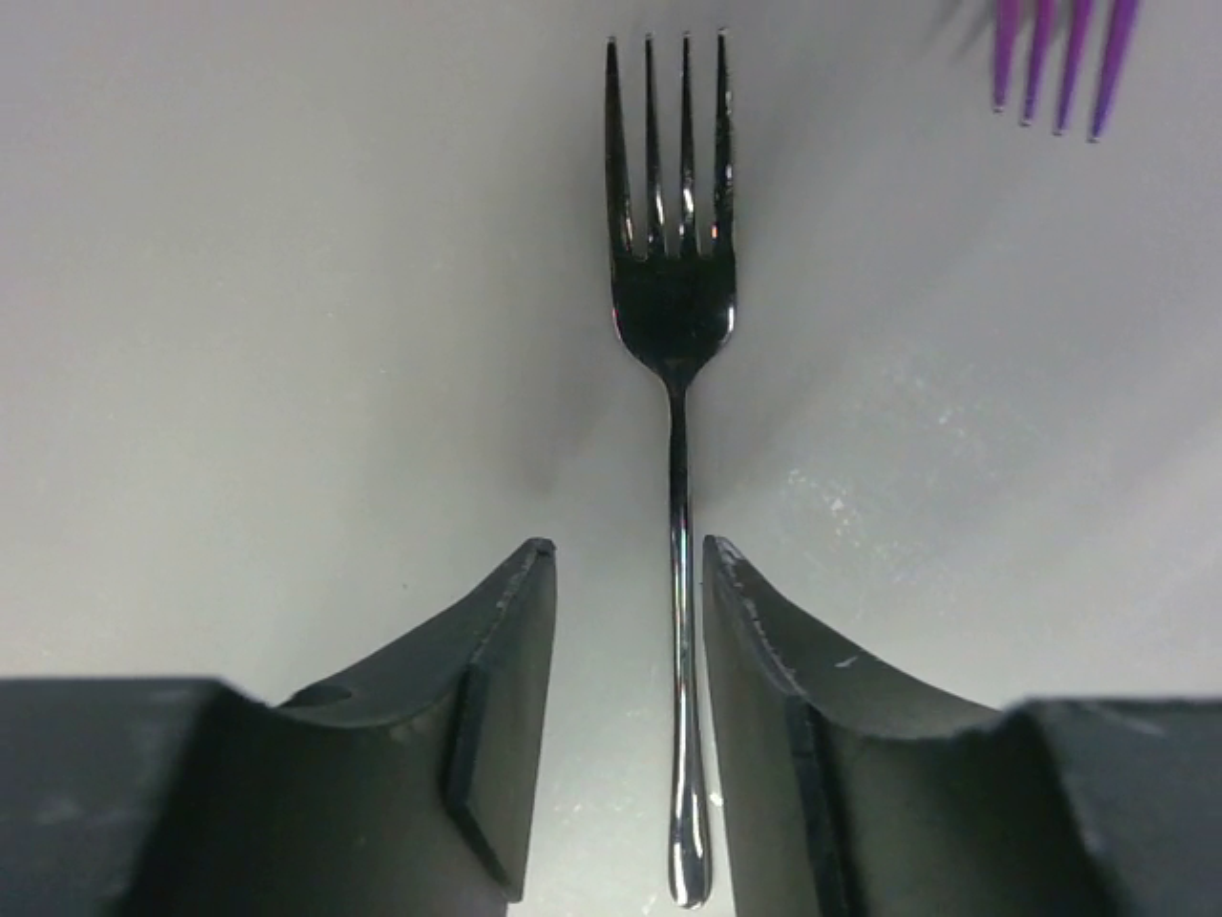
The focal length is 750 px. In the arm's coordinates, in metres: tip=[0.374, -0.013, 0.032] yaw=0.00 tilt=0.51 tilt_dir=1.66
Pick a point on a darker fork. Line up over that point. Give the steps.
Darker fork: at (673, 297)
Spot straight below the gripper: (630, 521)
Offset right in the picture ~ 0.009 m
Offset up in the picture ~ 0.049 m
Picture right, in the arm's axes = (cos(yaw), sin(yaw)) = (cos(0.00), sin(0.00)) = (1.000, 0.000)
Picture up, in the arm's axes = (-sin(yaw), cos(yaw)) = (0.000, 1.000)
Move = offset right * picture right + offset up * picture up = 0.009 * (1.000, 0.000) + 0.049 * (0.000, 1.000) = (0.009, 0.049) m
New position = tip + move = (0.374, -0.013) + (0.009, 0.049) = (0.383, 0.036) m
Distance to move = sqrt(0.009**2 + 0.049**2) = 0.050 m
Lined up before the move (within 0.02 m)? 0.050 >= 0.02, so no
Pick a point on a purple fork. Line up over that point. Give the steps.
Purple fork: at (999, 100)
Spot straight below the gripper: (630, 521)
Offset right in the picture ~ 0.065 m
Offset up in the picture ~ 0.082 m
Picture right, in the arm's axes = (cos(yaw), sin(yaw)) = (cos(0.00), sin(0.00)) = (1.000, 0.000)
Picture up, in the arm's axes = (-sin(yaw), cos(yaw)) = (0.000, 1.000)
Move = offset right * picture right + offset up * picture up = 0.065 * (1.000, 0.000) + 0.082 * (0.000, 1.000) = (0.065, 0.082) m
New position = tip + move = (0.374, -0.013) + (0.065, 0.082) = (0.439, 0.069) m
Distance to move = sqrt(0.065**2 + 0.082**2) = 0.105 m
Lined up before the move (within 0.02 m)? 0.105 >= 0.02, so no
